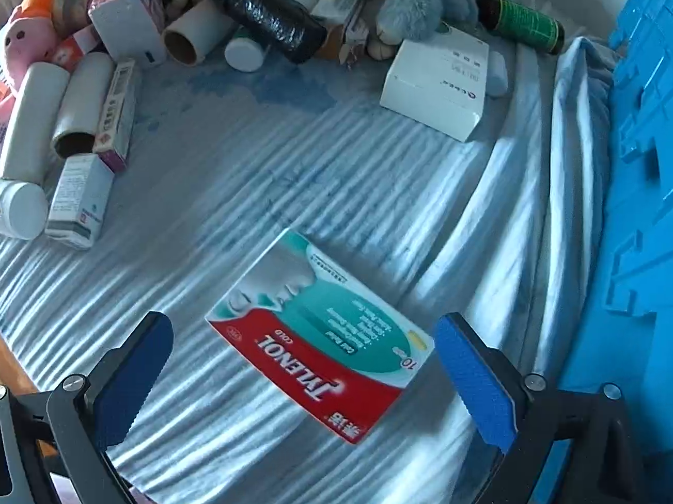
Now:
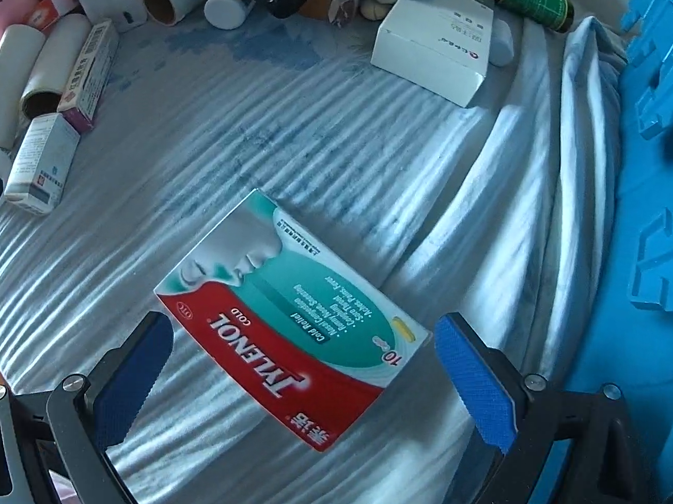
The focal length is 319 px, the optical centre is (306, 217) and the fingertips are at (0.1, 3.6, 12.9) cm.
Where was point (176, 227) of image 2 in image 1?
[217, 261]
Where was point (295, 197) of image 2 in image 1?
[321, 232]
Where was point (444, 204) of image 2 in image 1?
[448, 233]
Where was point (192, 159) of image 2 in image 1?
[227, 199]
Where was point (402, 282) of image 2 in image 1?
[413, 301]
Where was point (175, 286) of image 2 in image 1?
[224, 313]
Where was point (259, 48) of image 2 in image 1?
[278, 91]
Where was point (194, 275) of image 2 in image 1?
[241, 303]
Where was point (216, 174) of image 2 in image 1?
[250, 213]
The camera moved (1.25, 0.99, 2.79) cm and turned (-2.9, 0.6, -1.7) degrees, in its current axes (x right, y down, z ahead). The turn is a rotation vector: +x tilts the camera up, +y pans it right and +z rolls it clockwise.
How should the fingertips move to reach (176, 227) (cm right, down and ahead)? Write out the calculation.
In image 1: (217, 261)
Lens distortion: too large to triangulate
Depth: about 15.6 cm
Right of the camera: about -6.8 cm
Down from the camera: about 0.6 cm
Offset = (right, down, depth) - fingertips = (-6.8, 0.6, 15.6) - (0.1, 3.6, 12.9) = (-6.9, -3.0, 2.7) cm
Between the fingers? no
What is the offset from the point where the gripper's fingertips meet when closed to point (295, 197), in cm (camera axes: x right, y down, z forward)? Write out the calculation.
In image 1: (321, 232)
Lens distortion: small
With the camera's turn undone = (321, 232) rotated by (2.9, -0.6, 1.7) degrees = (317, 216)
Parallax in x = 317 - 295 = 22 px
Pixels from centre = 317 - 306 = 11 px
Depth = (focal length * move right - pixels from centre * move ahead) / parallax = (319 * 1.25 - 11 * 2.79) / 22 = (398.75 - 30.69) / 22 = 368.06 / 22 = 16.7 cm
Right of the camera = (x - centre x) * depth / focal length = (295 - 306) * 16.7 / 319 = -0.6 cm
Down from the camera = (y - centre y) * depth / focal length = (197 - 217) * 16.7 / 319 = -1.0 cm
Offset = (right, down, depth) - fingertips = (-0.6, -1.0, 16.7) - (0.1, 3.6, 12.9) = (-0.7, -4.6, 3.8) cm
Between the fingers? no
